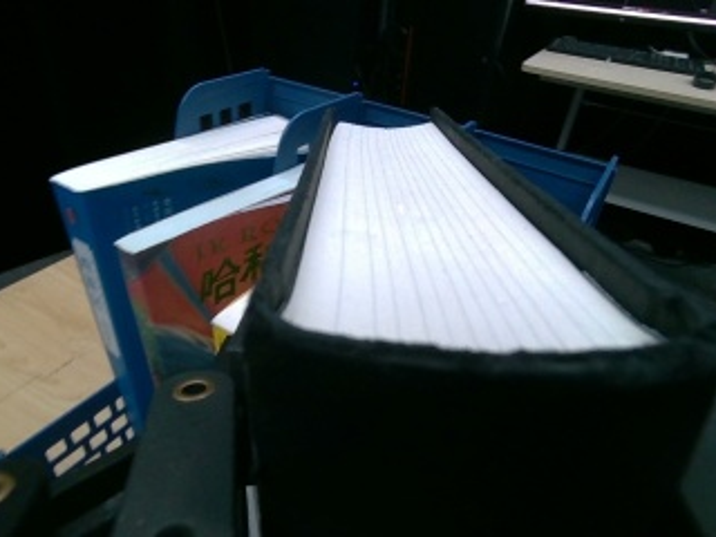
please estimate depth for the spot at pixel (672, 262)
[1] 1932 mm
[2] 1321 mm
1
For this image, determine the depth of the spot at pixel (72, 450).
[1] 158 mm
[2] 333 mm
2
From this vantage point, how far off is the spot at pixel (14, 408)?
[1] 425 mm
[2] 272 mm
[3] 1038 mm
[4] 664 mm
1
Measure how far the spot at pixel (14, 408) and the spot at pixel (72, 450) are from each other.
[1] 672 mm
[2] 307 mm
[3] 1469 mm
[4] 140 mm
4
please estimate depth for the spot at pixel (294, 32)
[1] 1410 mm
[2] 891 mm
1
